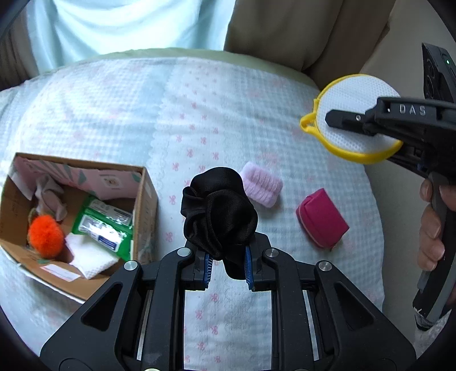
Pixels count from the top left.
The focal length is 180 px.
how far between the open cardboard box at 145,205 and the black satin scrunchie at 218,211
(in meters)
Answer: 0.137 m
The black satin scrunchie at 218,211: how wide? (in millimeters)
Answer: 42 mm
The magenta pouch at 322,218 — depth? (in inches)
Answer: 10.4 in
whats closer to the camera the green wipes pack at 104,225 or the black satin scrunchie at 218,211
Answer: the black satin scrunchie
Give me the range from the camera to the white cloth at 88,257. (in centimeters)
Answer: 17.8 cm
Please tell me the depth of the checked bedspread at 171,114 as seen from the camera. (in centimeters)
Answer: 35.2 cm
